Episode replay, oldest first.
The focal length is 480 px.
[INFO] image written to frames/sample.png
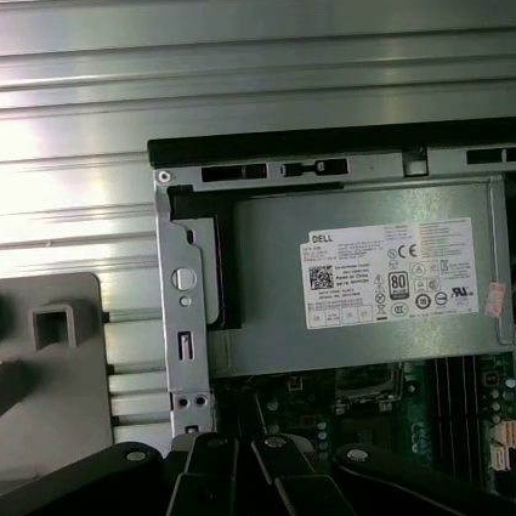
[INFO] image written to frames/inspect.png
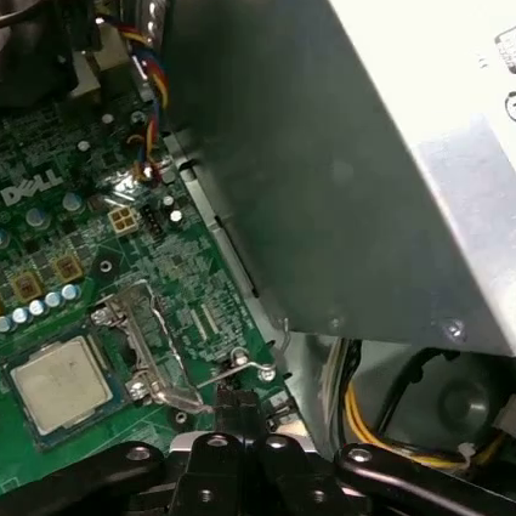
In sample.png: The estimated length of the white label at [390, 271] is 0.077 m.
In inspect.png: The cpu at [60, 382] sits 0.202 m from the camera.
